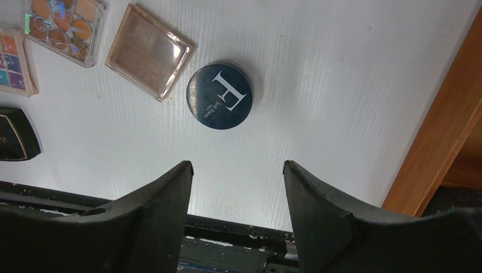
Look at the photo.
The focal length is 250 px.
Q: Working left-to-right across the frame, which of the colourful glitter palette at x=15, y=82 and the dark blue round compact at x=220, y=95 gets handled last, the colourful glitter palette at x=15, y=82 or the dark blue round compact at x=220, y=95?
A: the dark blue round compact
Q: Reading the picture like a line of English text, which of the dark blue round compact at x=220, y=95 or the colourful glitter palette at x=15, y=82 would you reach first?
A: the colourful glitter palette
